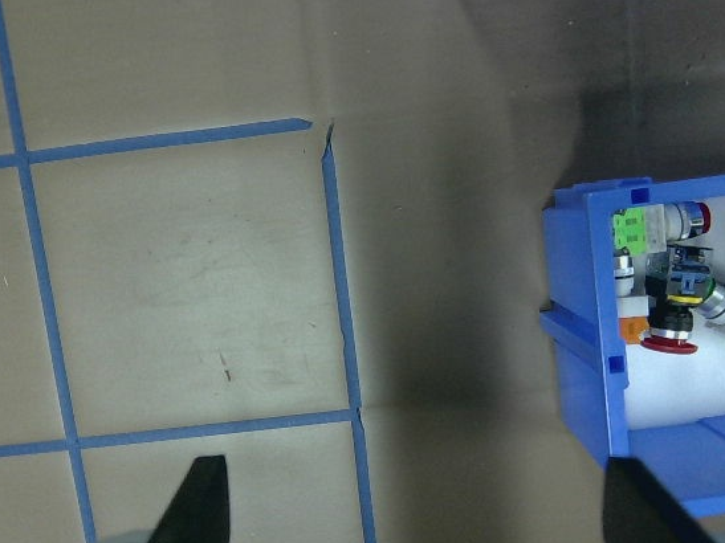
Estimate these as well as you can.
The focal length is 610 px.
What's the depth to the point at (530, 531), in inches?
Roughly 20.3 inches

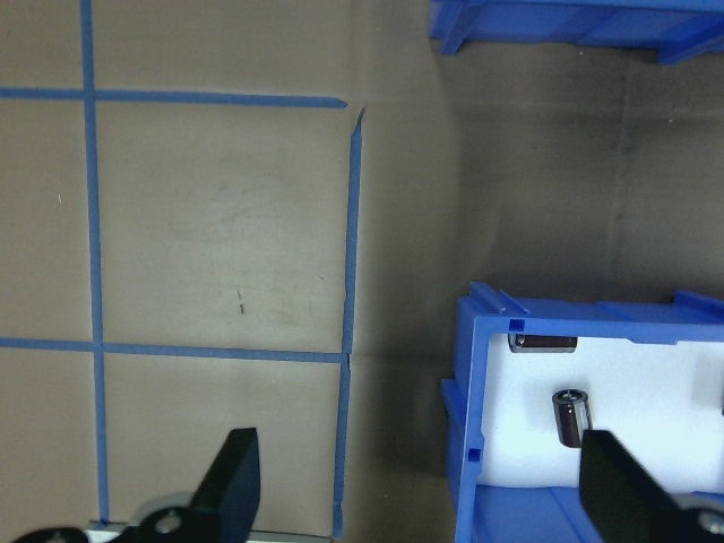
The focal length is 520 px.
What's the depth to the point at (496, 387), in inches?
Roughly 18.8 inches

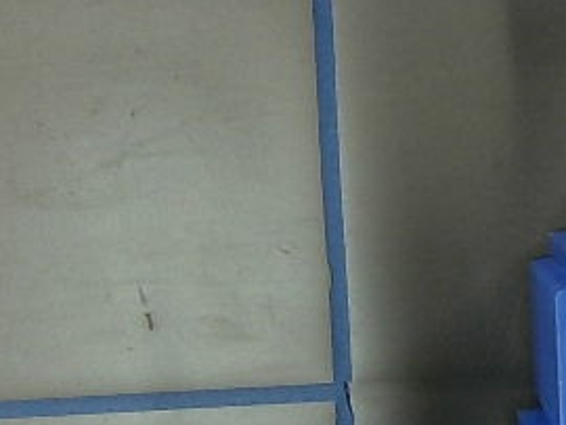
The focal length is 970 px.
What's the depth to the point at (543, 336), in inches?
Roughly 19.1 inches

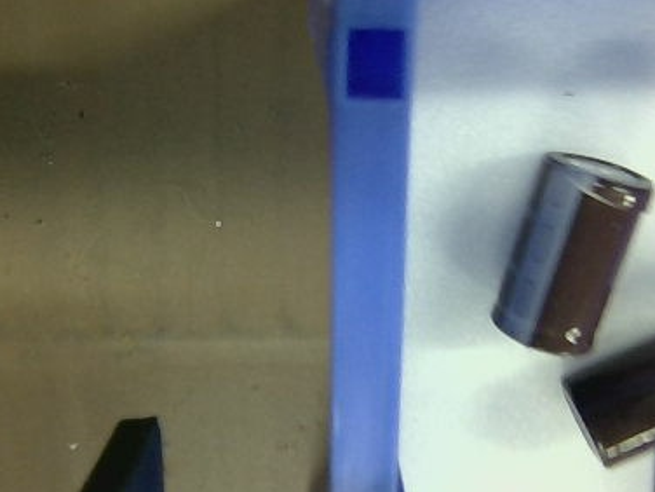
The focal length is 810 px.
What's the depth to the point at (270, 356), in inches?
Roughly 11.1 inches

